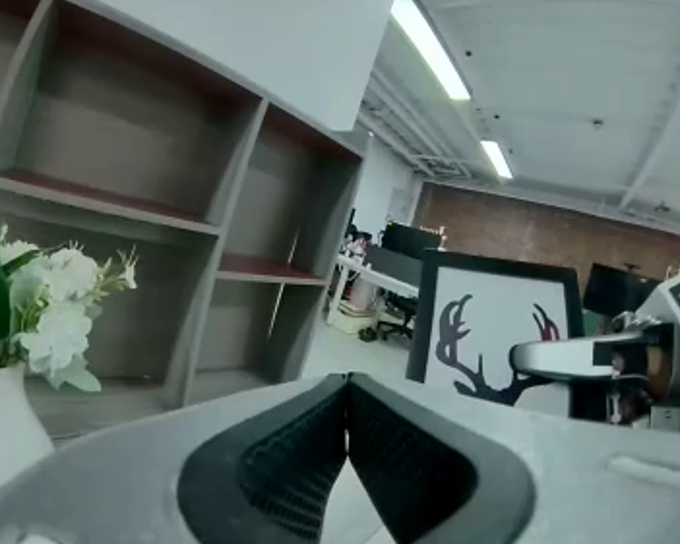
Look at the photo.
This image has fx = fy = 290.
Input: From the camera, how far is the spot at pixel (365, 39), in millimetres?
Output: 622
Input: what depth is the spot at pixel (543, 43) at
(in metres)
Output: 1.509
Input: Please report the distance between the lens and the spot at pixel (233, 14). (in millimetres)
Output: 396
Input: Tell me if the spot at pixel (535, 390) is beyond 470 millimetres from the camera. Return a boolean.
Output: False
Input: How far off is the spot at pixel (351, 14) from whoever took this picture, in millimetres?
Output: 563
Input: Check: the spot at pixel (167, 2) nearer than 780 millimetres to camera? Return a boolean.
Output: True
